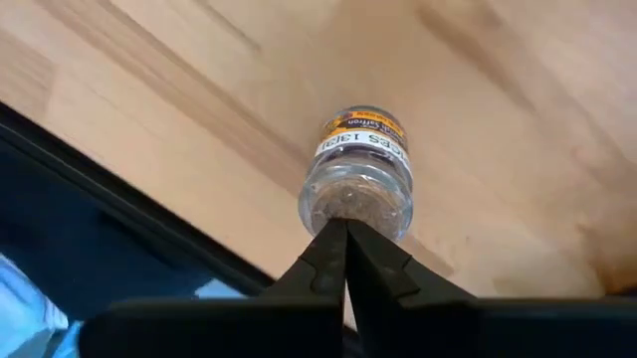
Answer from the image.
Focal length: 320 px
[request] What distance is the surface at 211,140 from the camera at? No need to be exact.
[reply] 126 mm
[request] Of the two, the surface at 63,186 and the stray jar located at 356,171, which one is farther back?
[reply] the surface at 63,186
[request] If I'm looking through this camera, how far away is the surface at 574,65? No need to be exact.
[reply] 103 mm
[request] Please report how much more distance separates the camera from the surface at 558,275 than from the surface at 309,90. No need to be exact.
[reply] 37 mm
